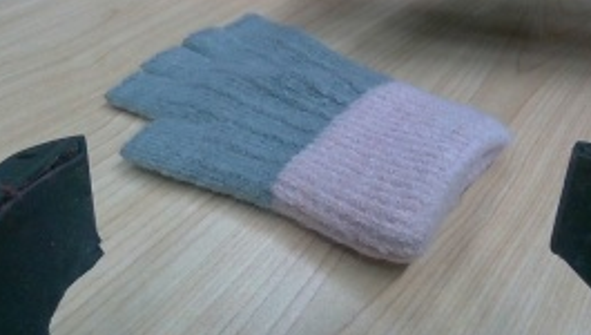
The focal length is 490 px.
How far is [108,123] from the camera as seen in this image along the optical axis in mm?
210

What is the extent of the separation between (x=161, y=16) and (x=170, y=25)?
14mm

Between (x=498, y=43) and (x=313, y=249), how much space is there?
0.548 ft

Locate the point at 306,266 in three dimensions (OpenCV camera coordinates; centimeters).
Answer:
(0.3, 3.1, 15.4)

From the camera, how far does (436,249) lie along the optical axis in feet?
0.521

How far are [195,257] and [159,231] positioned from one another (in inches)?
0.71

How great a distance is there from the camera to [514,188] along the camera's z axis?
0.583ft

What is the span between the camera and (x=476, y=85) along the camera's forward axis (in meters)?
0.227

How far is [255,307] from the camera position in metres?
0.144

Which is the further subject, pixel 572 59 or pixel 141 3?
pixel 141 3

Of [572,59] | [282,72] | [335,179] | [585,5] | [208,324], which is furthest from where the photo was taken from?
[585,5]

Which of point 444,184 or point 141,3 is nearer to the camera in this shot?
point 444,184

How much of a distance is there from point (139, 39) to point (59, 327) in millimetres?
176

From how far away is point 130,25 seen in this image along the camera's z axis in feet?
0.920

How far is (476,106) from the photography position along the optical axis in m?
0.215

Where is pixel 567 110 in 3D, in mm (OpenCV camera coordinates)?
(118, -25, 212)

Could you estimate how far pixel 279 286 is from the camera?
149 mm

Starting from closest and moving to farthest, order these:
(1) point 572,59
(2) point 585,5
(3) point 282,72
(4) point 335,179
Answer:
(4) point 335,179
(3) point 282,72
(1) point 572,59
(2) point 585,5

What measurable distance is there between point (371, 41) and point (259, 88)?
0.082m

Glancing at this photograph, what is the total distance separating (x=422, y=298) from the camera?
146 millimetres

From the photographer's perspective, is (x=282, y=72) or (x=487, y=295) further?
(x=282, y=72)

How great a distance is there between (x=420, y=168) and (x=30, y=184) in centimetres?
11.5

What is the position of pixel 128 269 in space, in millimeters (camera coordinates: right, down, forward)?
(-53, 32, 154)
